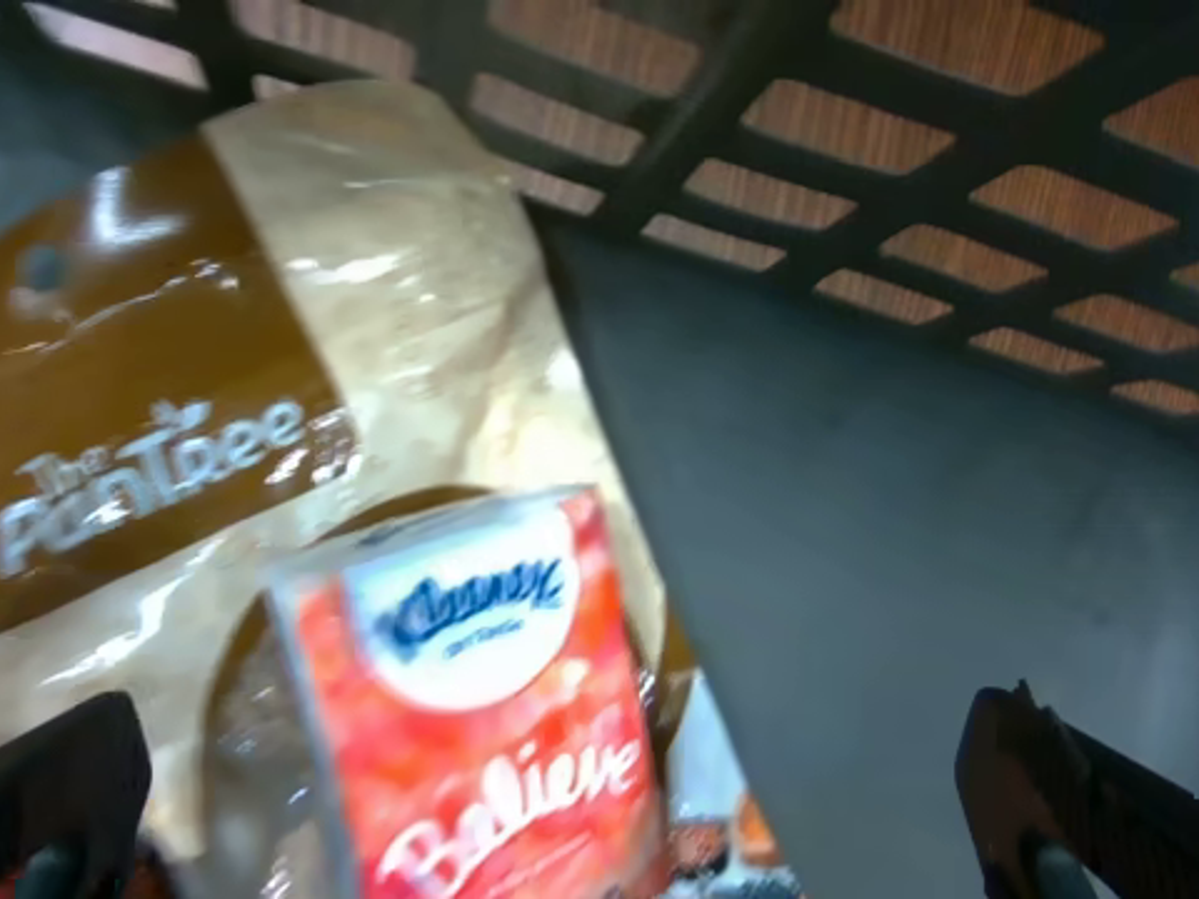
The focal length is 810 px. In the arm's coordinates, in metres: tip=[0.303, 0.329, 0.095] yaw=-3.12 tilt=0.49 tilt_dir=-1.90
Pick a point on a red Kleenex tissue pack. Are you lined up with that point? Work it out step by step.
Red Kleenex tissue pack: pixel (478, 702)
Where the gripper would land: (519, 679)
Gap right in the picture ≈ -0.006 m
Gap up in the picture ≈ -0.003 m
Picture right, in the arm's axes = (cos(yaw), sin(yaw)) = (cos(-3.12), sin(-3.12)) = (-1.000, -0.022)
Picture up, in the arm's axes = (-sin(yaw), cos(yaw)) = (0.022, -1.000)
Move = gap right × picture right + gap up × picture up = -0.006 × (-1.000, -0.022) + (-0.003) × (0.022, -1.000) = (0.006, 0.003) m
Goal = tip + move = (0.303, 0.329) + (0.006, 0.003) = (0.309, 0.332) m
Distance to move = √(0.006² + 0.003²) = 0.007 m
Lined up (within 0.02 m)? 0.007 < 0.02, so yes
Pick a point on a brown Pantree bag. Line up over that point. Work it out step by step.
Brown Pantree bag: pixel (181, 425)
Where the gripper would land: (519, 679)
Gap right in the picture ≈ -0.054 m
Gap up in the picture ≈ 0.038 m
Picture right, in the arm's axes = (cos(yaw), sin(yaw)) = (cos(-3.12), sin(-3.12)) = (-1.000, -0.022)
Picture up, in the arm's axes = (-sin(yaw), cos(yaw)) = (0.022, -1.000)
Move = gap right × picture right + gap up × picture up = -0.054 × (-1.000, -0.022) + 0.038 × (0.022, -1.000) = (0.055, -0.037) m
Goal = tip + move = (0.303, 0.329) + (0.055, -0.037) = (0.358, 0.292) m
Distance to move = √(0.055² + (-0.037)²) = 0.066 m
Lined up before the move (within 0.02 m)? 0.066 ≥ 0.02, so no
